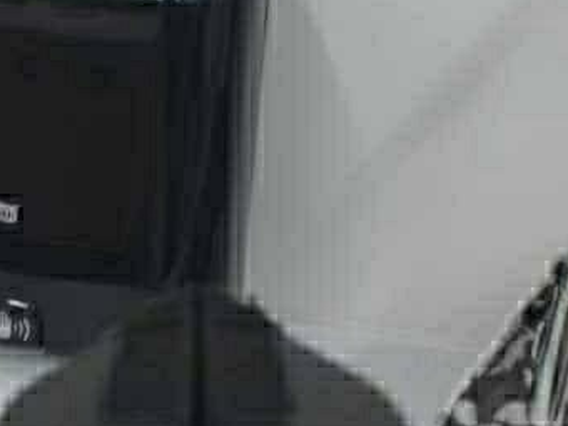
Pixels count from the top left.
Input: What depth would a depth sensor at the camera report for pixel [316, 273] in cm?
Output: 92.3 cm
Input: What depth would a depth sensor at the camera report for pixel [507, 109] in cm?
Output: 85.7 cm
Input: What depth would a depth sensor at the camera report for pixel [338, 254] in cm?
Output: 91.6 cm
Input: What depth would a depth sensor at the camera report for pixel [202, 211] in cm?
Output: 75.1 cm
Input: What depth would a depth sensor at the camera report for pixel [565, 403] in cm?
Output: 68.3 cm
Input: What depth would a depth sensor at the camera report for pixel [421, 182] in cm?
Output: 88.7 cm
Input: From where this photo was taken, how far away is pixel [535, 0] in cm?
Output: 82.6 cm
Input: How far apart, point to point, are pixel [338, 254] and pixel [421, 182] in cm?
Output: 9.1 cm
